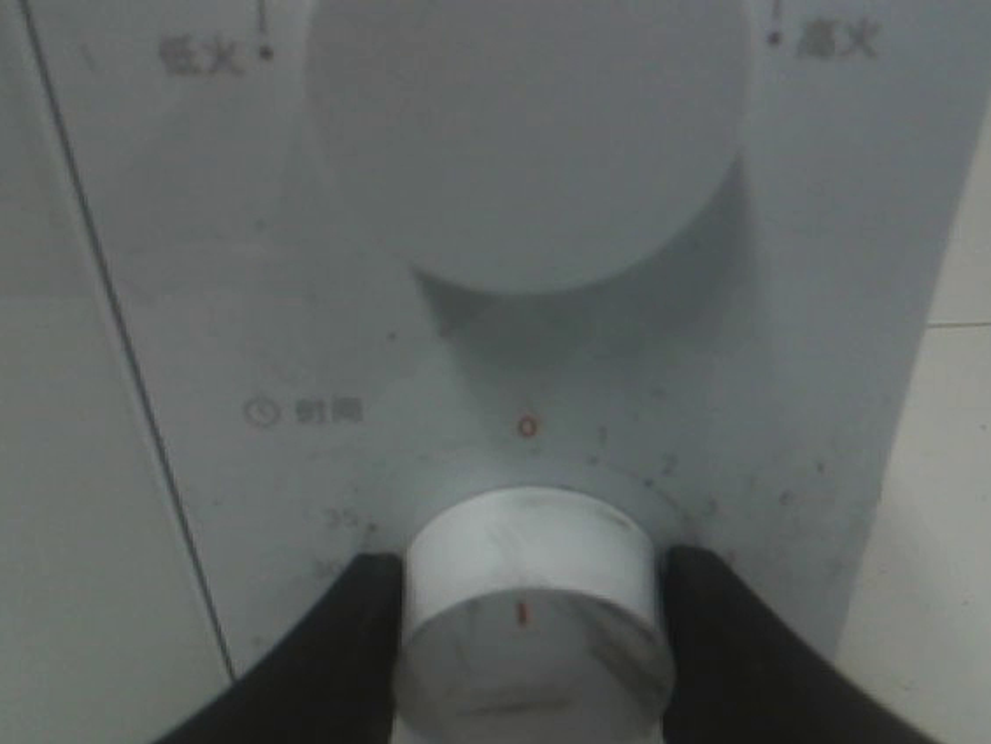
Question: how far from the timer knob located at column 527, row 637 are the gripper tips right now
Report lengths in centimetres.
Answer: The gap is 1.4cm.

